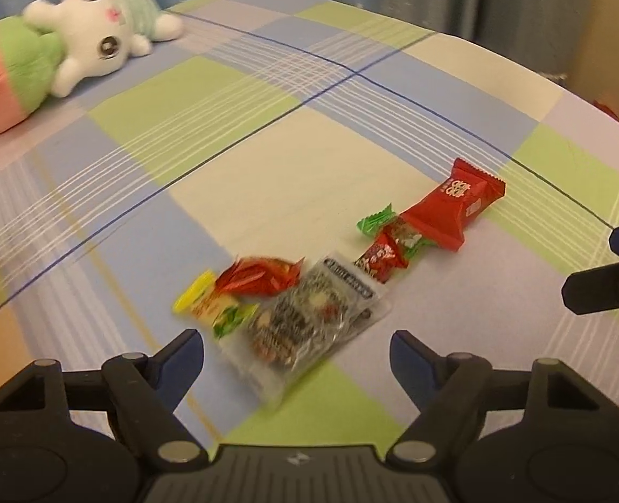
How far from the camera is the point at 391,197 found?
10.89 inches

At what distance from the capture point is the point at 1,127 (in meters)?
0.350

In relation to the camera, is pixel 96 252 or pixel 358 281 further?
pixel 96 252

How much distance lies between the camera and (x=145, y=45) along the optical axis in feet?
1.416

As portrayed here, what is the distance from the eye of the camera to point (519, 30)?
1014mm

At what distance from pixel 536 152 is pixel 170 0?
0.662 m

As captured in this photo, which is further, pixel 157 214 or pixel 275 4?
pixel 275 4

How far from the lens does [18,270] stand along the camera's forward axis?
24.9cm

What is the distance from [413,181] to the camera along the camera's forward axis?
0.932ft

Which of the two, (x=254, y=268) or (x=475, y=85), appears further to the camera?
(x=475, y=85)

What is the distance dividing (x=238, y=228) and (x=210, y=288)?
0.180ft

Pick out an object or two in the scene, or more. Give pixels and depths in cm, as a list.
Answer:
- pink-and-green carrot (39, 60): 33.0 cm
- big red pack (456, 208): 23.4 cm

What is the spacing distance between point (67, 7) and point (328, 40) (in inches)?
12.45

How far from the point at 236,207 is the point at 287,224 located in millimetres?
40

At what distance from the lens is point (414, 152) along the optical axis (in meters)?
0.303

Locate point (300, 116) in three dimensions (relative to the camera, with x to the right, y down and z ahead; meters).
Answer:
(-0.008, -0.117, 0.335)

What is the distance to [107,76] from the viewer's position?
16.37 inches

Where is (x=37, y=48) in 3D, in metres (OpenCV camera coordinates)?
(-0.298, -0.222, 0.326)
